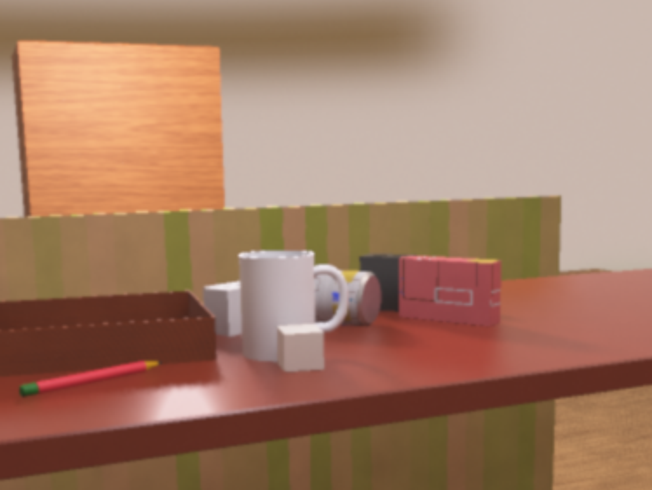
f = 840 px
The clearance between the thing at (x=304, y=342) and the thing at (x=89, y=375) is 11 cm.
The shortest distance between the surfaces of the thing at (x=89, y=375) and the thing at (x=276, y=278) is 9 cm.
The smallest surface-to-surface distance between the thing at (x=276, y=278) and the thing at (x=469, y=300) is 19 cm.
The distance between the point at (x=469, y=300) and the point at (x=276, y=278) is 29 cm.
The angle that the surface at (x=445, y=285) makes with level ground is 90 deg.
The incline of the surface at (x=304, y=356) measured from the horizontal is 90 deg.
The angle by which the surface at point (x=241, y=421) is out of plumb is 2 deg.
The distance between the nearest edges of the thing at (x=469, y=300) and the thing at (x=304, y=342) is 26 cm.
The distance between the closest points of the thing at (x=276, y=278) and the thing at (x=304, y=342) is 1 cm.
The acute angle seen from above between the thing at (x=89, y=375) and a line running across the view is 45 deg.
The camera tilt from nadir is 85 deg.
